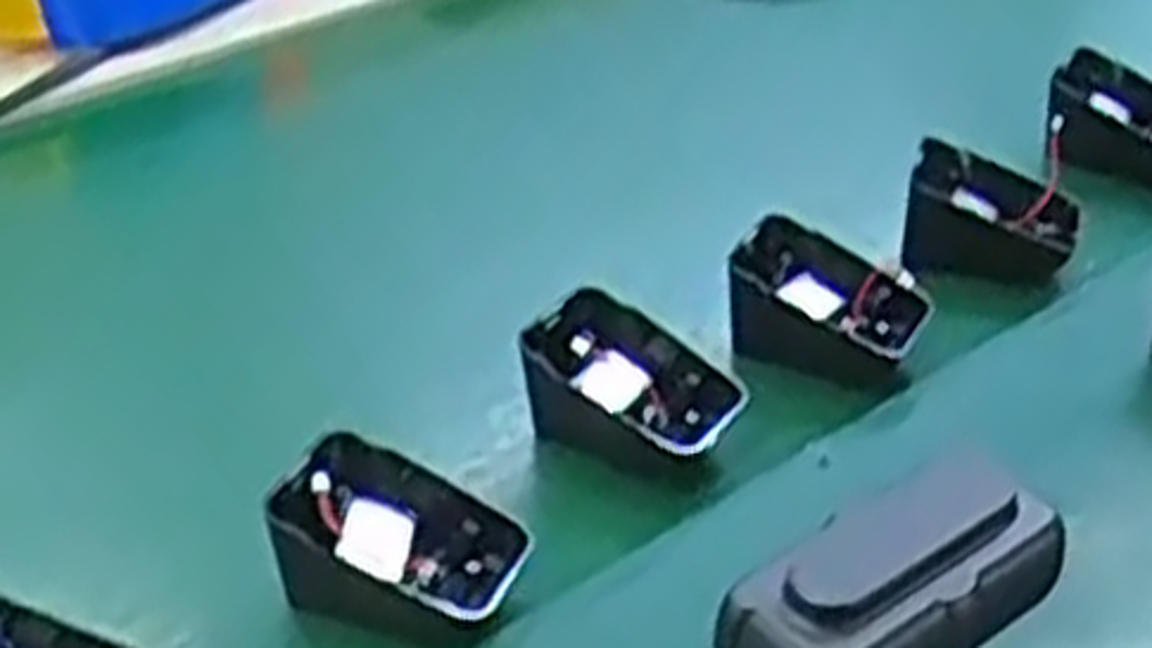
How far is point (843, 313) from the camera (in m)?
0.59
